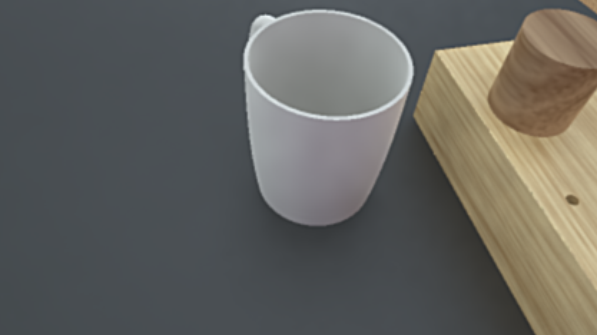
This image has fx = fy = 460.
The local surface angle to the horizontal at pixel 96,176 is 0 deg.
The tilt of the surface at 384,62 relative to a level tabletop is 90 deg.
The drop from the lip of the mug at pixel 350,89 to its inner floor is 88 millimetres.
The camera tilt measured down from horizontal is 51 deg.
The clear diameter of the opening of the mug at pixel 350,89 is 76 millimetres.
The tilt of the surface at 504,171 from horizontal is 90 deg.
